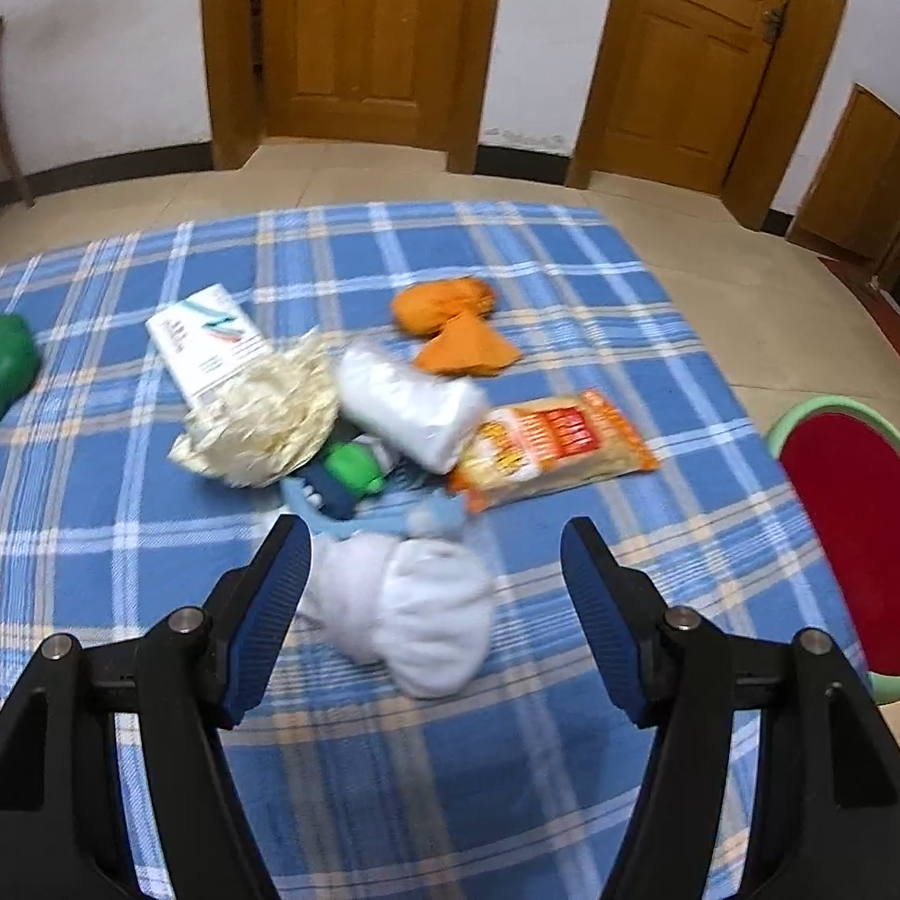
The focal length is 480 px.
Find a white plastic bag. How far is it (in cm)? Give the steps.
Pixel: (408, 406)
Edges: (379, 439), (421, 371)
Size in the image = √((421 - 379)² + (439 - 371)²) = 80 px
Real size ≈ 3.2 cm
Depth = focal length · real size / size in the image = 480 · 3.2 / 80 = 19.2 cm
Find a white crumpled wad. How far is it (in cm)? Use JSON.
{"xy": [408, 610], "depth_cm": 13.3}
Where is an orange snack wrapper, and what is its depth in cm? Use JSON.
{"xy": [553, 450], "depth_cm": 19.9}
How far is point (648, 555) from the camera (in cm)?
19.2
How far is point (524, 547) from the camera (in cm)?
19.2
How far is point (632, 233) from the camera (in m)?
1.503
